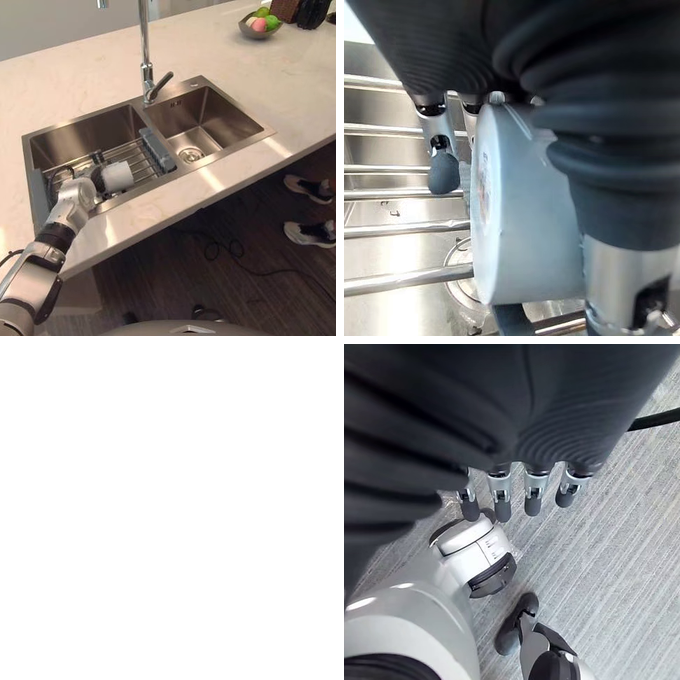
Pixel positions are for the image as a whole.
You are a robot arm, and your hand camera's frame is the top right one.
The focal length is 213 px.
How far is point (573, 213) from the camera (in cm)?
7.5
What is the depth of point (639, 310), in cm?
6.5
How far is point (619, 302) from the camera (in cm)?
6.7
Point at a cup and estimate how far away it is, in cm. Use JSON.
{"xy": [522, 223], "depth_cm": 7.4}
